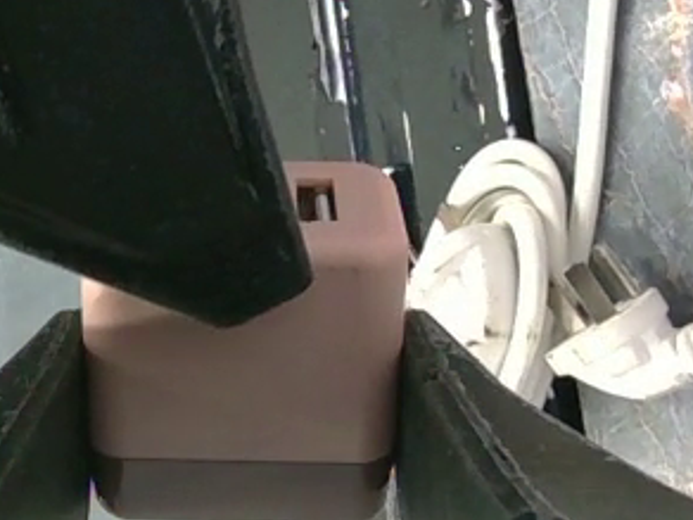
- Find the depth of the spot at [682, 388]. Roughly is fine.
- Approximately 28 centimetres.
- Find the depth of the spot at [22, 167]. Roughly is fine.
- Approximately 10 centimetres.
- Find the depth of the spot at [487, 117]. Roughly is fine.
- Approximately 32 centimetres.
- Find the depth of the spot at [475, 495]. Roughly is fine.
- Approximately 9 centimetres.
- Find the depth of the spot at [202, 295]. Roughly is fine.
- Approximately 11 centimetres.
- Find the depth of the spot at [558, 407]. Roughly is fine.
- Approximately 30 centimetres.
